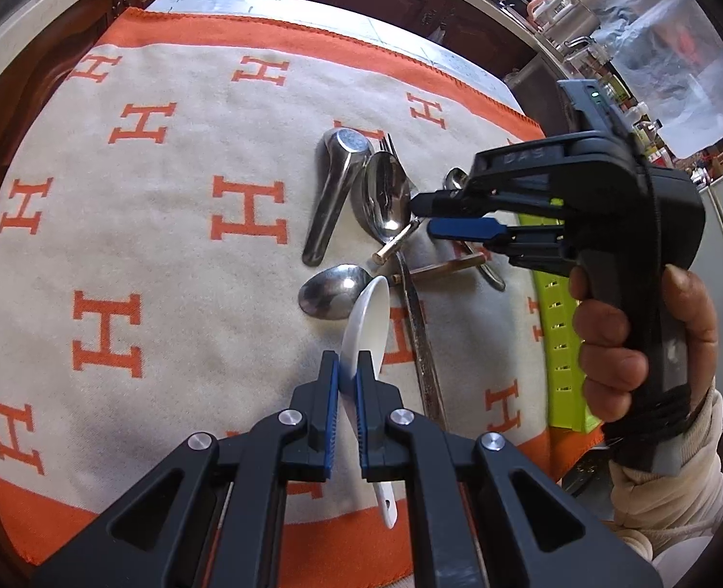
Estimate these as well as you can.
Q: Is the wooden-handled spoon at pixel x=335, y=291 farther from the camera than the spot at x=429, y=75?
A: no
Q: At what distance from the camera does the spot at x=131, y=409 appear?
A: It's about 10.8cm away.
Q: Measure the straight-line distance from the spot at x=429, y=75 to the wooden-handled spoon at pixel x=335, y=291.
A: My estimate is 32.5cm.
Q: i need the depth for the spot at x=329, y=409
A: 8.8cm or so.
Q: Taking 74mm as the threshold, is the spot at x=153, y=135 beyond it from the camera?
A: yes
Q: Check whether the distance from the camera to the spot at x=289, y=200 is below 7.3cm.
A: no
